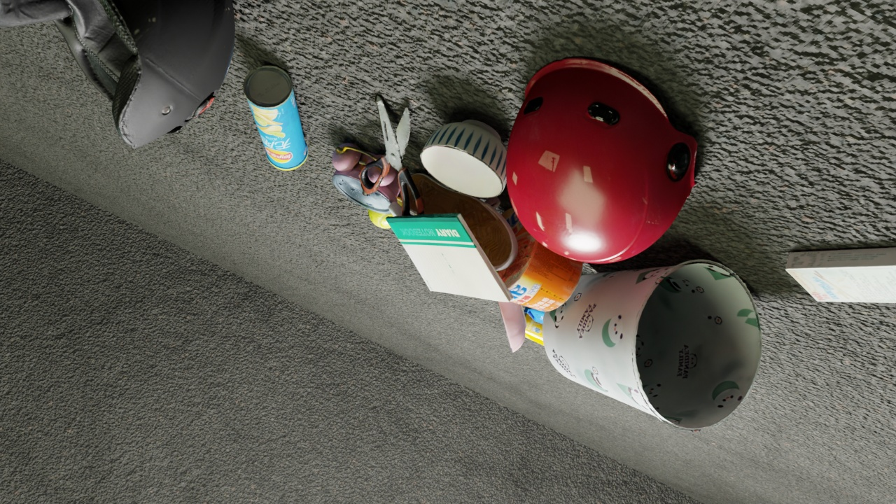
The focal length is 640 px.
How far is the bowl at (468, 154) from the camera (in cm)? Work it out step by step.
Opposite edges: (420, 159), (506, 159)
Actual span across the line of sight ≈ 11.1 cm
Span in pixels = 506 − 420 = 86 px
Distance from the camera = focal length × actual span ÷ span in pixels = 640 × 11.1 ÷ 86 = 82.6 cm
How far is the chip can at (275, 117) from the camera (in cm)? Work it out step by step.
Opposite edges: (261, 66), (296, 169)
Actual span across the line of sight ≈ 17.1 cm
Span in pixels = √((296 − 261)² + (169 − 66)²) = 109 px
Distance from the camera = focal length × actual span ÷ span in pixels = 640 × 17.1 ÷ 109 = 100.4 cm
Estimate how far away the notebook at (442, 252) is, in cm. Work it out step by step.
Opposite edges: (388, 219), (510, 301)
Actual span across the line of sight ≈ 21.8 cm
Span in pixels = √((510 − 388)² + (301 − 219)²) = 147 px
Distance from the camera = focal length × actual span ÷ span in pixels = 640 × 21.8 ÷ 147 = 94.9 cm
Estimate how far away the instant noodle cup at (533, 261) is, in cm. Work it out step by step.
Opposite edges: (504, 215), (581, 274)
Actual span across the line of sight ≈ 15.1 cm
Span in pixels = √((581 − 504)² + (274 − 215)²) = 97 px
Distance from the camera = focal length × actual span ÷ span in pixels = 640 × 15.1 ÷ 97 = 99.6 cm
